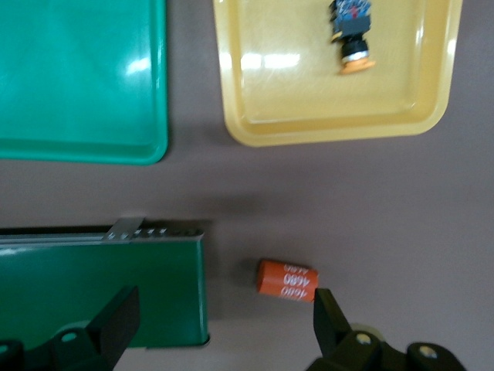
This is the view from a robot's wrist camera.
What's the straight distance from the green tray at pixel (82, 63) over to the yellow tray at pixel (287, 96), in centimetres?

24.2cm.

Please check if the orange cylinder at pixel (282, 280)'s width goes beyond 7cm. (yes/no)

No.

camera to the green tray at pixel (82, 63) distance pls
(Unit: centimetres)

34.1cm.

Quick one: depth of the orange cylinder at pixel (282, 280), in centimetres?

40.1cm.

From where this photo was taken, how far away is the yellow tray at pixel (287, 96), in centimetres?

36.6cm.

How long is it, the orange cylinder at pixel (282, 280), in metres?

0.081m.

